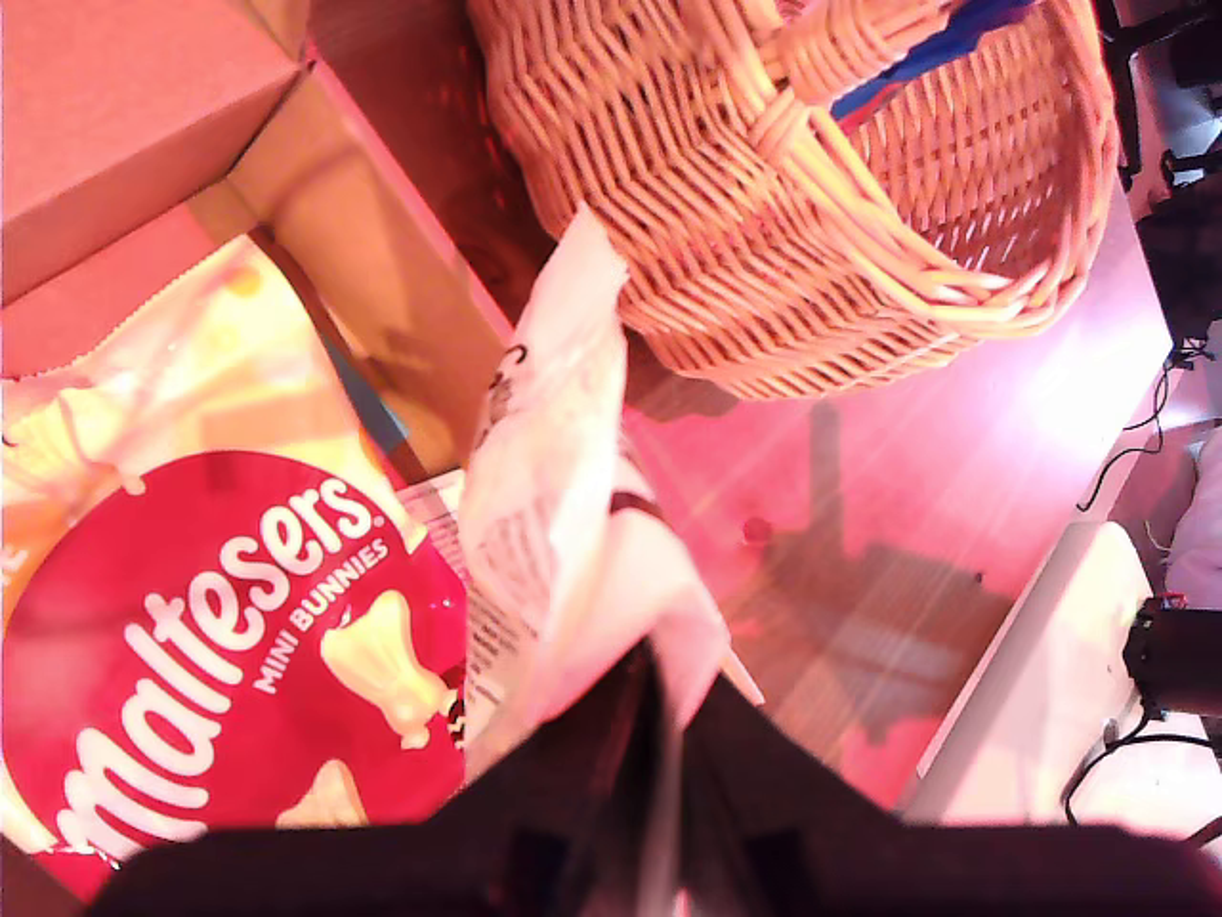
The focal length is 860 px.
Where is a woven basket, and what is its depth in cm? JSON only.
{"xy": [812, 258], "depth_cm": 21.9}
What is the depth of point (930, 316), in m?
0.22
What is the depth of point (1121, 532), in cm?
52.4
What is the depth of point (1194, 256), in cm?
210.0
